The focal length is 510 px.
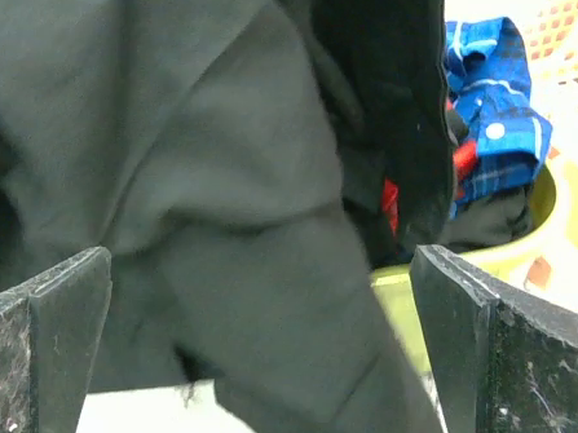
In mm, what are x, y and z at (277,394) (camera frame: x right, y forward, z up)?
(-5, 217, -75)

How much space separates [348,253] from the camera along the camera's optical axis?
0.696ft

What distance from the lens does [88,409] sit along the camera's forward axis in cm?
43.8

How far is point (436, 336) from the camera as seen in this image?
130 mm

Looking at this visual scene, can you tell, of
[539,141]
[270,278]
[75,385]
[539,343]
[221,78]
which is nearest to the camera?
[539,343]

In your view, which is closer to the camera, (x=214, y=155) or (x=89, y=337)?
(x=89, y=337)

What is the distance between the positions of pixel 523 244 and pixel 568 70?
17.39 inches

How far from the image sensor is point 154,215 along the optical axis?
177 millimetres

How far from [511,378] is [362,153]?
0.816 ft

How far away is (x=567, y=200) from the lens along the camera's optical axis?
0.32 meters

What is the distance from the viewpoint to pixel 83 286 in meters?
0.13

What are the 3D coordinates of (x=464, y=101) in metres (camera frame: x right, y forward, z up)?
(0.146, 0.421, 0.096)

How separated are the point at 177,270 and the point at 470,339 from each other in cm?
12.1

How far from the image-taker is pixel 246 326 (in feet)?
0.67

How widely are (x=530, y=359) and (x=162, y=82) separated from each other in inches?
5.27

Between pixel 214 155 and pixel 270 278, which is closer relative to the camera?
pixel 214 155

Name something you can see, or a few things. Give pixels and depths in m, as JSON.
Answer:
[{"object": "yellow-green bin", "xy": [546, 213], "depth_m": 0.318}]

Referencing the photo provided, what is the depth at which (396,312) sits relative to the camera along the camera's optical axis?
313mm
